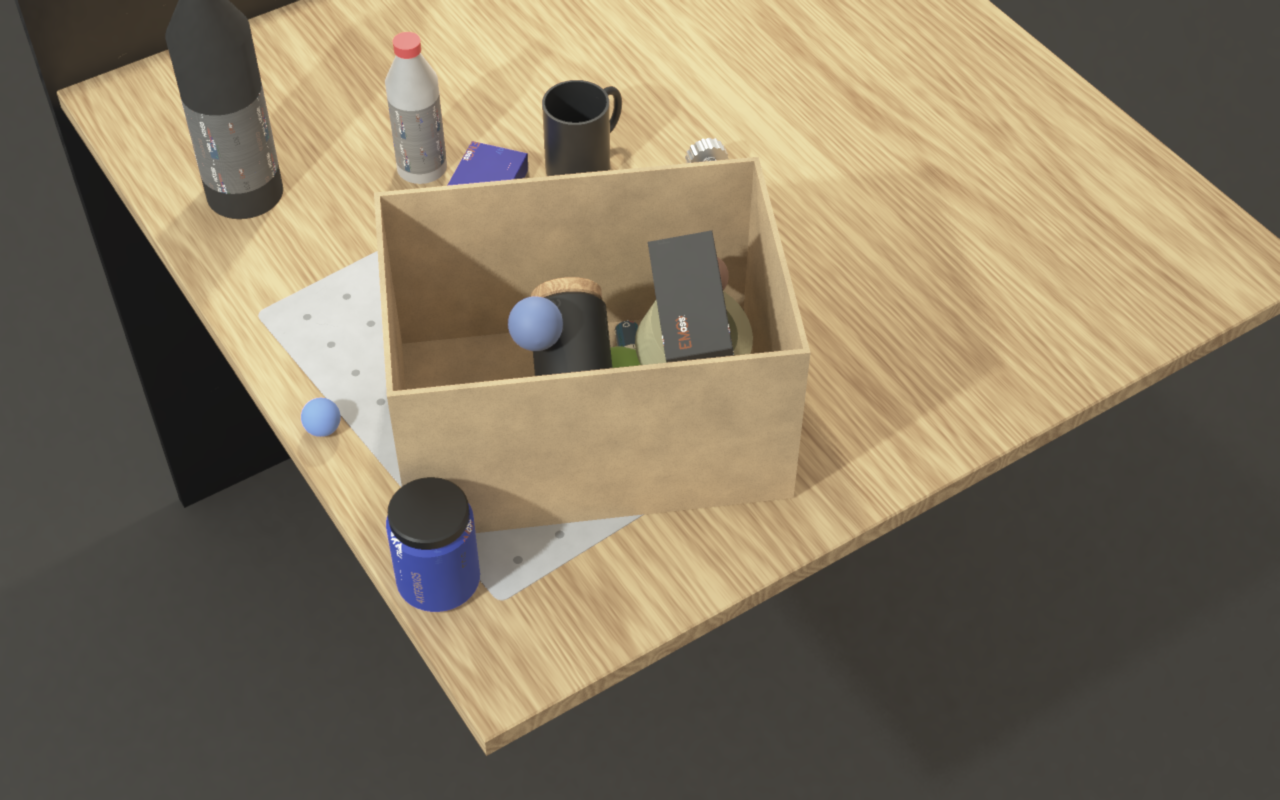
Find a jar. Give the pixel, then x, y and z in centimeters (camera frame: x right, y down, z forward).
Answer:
(433, 544), at (-18.6, 13.0, 160.2)

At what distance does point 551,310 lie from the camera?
1683mm

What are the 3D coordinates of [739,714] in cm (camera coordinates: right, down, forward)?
(14.4, 45.5, 258.2)

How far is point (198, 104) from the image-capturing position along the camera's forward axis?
1.895 metres

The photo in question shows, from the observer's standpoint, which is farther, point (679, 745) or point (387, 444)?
point (679, 745)

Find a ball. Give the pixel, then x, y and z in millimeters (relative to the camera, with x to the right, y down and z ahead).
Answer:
[320, 417], at (-322, 18, 1794)

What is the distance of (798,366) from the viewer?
1.617 meters

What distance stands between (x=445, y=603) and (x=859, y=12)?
1.014 meters

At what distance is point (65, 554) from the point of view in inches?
108.52

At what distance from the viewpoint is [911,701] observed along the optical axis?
8.519ft

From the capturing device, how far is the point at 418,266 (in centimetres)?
181.2

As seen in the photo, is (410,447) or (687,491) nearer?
(410,447)

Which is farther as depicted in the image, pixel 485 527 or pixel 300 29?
pixel 300 29

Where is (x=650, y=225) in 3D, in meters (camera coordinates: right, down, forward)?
(0.011, -0.177, 1.813)

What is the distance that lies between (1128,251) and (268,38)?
1.075 m

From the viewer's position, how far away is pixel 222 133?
1.923m

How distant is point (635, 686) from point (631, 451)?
1.003 metres

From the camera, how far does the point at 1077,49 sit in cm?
353.5

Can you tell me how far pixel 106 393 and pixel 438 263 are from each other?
1342 mm
